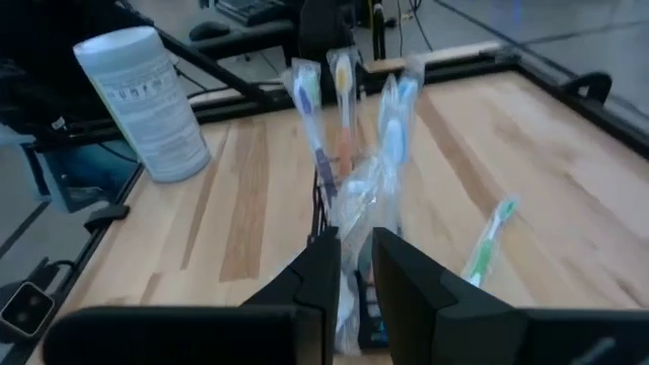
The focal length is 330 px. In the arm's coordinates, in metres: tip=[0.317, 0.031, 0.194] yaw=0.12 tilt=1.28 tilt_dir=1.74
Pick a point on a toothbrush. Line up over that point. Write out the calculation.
Toothbrush: at (343, 65)
Where the gripper would land: below the image
Gap right in the image ≈ 0.004 m
Gap up in the image ≈ 0.203 m
Image right, in the arm's axes = (cos(yaw), sin(yaw)) = (cos(0.12), sin(0.12)) = (0.993, 0.120)
Image up, in the arm's axes = (-sin(yaw), cos(yaw)) = (-0.120, 0.993)
Move = gap right * image right + gap up * image up = 0.004 * (0.993, 0.120) + 0.203 * (-0.120, 0.993) = (-0.020, 0.202) m
Target = tip + move = (0.317, 0.031) + (-0.020, 0.202) = (0.297, 0.233) m
Length of the move = sqrt((-0.020)^2 + 0.202^2) = 0.203 m
Lined up already (within 0.02 m)? 0.203 >= 0.02, so no
